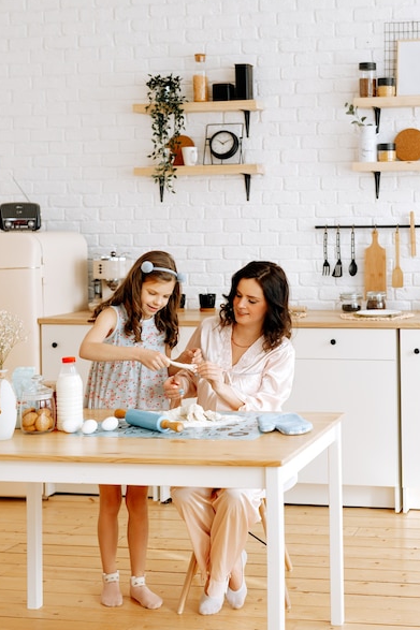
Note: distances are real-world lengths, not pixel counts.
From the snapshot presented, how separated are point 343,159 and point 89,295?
5.26 feet

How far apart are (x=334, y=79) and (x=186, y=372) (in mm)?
2353

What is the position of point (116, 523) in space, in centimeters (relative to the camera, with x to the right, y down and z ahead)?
(-34, 75, 381)

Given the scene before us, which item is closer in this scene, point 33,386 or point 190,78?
point 33,386

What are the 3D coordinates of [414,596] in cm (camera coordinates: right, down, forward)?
(74, 102, 384)

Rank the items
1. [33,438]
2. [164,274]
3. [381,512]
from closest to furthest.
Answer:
[33,438] < [164,274] < [381,512]

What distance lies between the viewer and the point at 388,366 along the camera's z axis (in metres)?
4.99

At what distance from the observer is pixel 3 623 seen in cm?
366

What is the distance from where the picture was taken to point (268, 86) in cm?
564

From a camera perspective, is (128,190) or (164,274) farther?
(128,190)

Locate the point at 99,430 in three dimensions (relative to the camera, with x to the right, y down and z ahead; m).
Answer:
(-0.34, 0.35, 3.23)

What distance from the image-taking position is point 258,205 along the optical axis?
18.8ft

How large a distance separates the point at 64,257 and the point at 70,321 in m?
0.45

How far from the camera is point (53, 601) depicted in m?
3.86

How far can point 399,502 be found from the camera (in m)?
5.05

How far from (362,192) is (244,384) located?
84.4 inches

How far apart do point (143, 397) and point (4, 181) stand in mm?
2644

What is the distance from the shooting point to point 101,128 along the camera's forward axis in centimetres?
590

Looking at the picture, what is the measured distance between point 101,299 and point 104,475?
10.0ft

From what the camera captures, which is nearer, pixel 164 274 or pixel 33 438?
pixel 33 438

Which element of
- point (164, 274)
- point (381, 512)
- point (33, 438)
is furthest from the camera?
point (381, 512)

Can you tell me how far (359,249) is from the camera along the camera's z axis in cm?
563

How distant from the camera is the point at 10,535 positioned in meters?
4.77
